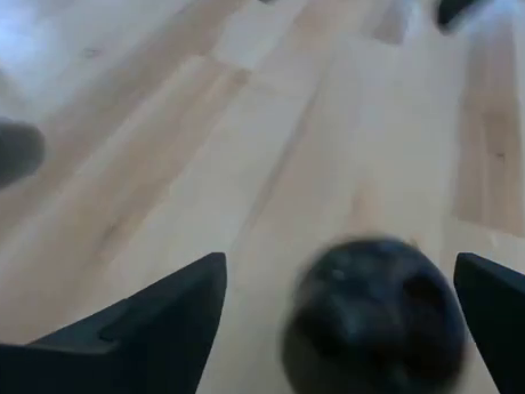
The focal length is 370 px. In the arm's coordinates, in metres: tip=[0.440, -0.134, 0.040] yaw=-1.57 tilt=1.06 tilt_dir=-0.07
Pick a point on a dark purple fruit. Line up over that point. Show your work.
Dark purple fruit: at (373, 348)
Where the gripper would land: (346, 274)
Error right in the image ≈ 0.007 m
Error up in the image ≈ -0.021 m
Image right, in the arm's axes = (cos(yaw), sin(yaw)) = (cos(-1.57), sin(-1.57)) = (0.001, -1.000)
Image up, in the arm's axes = (-sin(yaw), cos(yaw)) = (1.000, 0.001)
Move = error right × image right + error up × image up = 0.007 × (0.001, -1.000) + (-0.021) × (1.000, 0.001) = (-0.021, -0.007) m
Goal = tip + move = (0.440, -0.134) + (-0.021, -0.007) = (0.419, -0.141) m
Length of the move = √((-0.021)² + (-0.007)²) = 0.022 m
Lined up already (within 0.02 m)? 0.022 ≥ 0.02, so no
